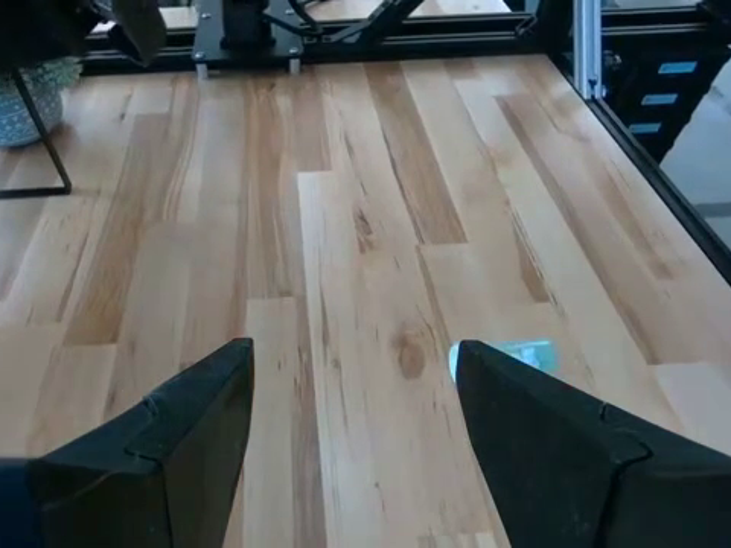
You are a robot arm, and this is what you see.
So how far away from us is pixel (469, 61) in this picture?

Roughly 24.1in.

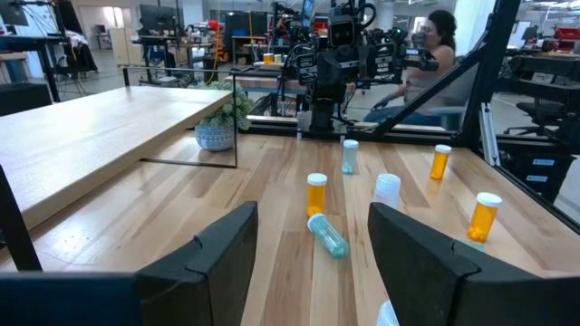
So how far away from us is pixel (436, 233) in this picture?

Roughly 3.2in.

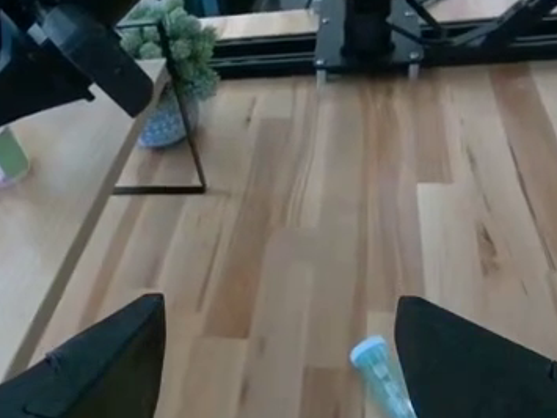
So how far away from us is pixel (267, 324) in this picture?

Roughly 15.5in.

